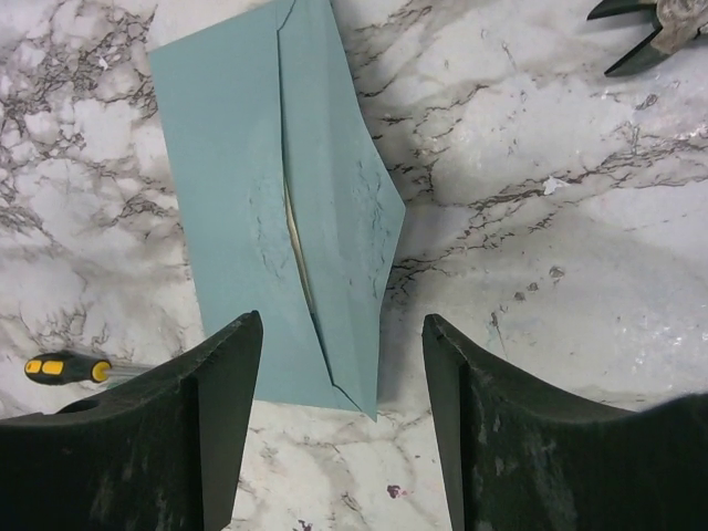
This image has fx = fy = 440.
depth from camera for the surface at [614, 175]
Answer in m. About 0.172 m.
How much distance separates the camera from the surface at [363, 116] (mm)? About 210 mm.
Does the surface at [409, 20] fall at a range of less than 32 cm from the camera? Yep.
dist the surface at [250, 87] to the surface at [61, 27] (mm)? About 162 mm.
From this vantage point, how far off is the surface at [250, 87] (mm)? About 234 mm.
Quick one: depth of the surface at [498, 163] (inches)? About 7.5 in.
